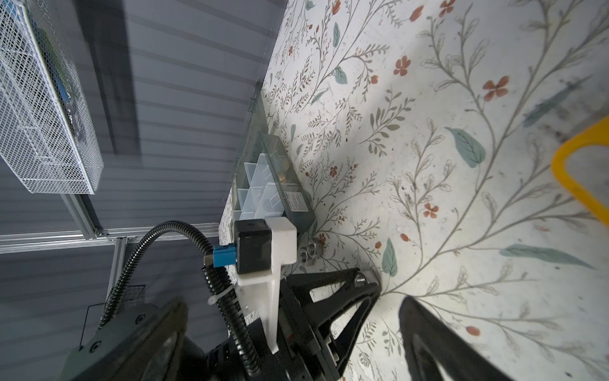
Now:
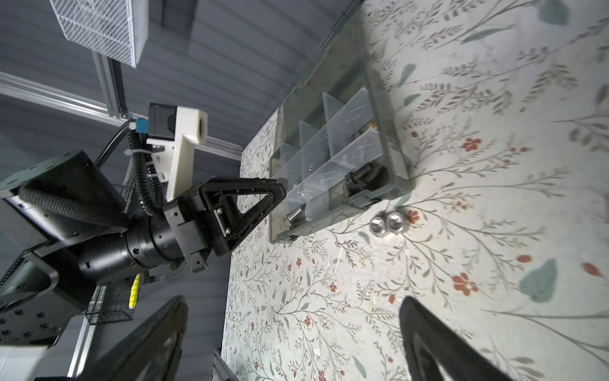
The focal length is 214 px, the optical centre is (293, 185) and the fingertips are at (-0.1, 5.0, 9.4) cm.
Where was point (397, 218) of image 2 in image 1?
[314, 245]
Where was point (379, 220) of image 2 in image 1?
[305, 251]
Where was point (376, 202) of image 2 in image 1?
[301, 236]
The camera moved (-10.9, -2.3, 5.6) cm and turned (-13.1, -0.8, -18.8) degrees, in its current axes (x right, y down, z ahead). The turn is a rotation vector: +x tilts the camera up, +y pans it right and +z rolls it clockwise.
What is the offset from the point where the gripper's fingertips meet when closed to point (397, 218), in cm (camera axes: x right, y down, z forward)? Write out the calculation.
Same point in image 1: (314, 245)
Lens distortion: small
Corrected for the turn = (314, 245) rotated by (13.1, 0.8, 18.8) degrees = (304, 199)
Disparity in x = 304 - 397 = -93 px
Pixels from centre = 304 - 293 = 11 px
Depth = (focal length * move right - pixels from centre * move ahead) / disparity = (214 * (-10.9) - 11 * 5.6) / (-93) = (-2332.6 - 61.6) / (-93) = -2394.2 / (-93) = 25.7 cm
Right of the camera: about 12.6 cm
Down from the camera: about 3.7 cm
From the fingertips = (right, down, depth) - fingertips = (12.6, 3.7, 25.7) - (-0.1, 5.0, 9.4) = (12.7, -1.3, 16.3) cm
Between the fingers? no
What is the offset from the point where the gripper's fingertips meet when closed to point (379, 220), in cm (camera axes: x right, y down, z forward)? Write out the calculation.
Same point in image 1: (305, 251)
Lens distortion: small
Corrected for the turn = (305, 251) rotated by (13.1, 0.8, 18.8) degrees = (294, 202)
Disparity in x = 294 - 379 = -85 px
Pixels from centre = 294 - 293 = 1 px
Depth = (focal length * move right - pixels from centre * move ahead) / disparity = (214 * (-10.9) - 1 * 5.6) / (-85) = (-2332.6 - 5.6) / (-85) = -2338.2 / (-85) = 27.5 cm
Right of the camera: about 11.1 cm
Down from the camera: about 4.2 cm
From the fingertips = (right, down, depth) - fingertips = (11.1, 4.2, 27.5) - (-0.1, 5.0, 9.4) = (11.2, -0.8, 18.1) cm
Between the fingers? no
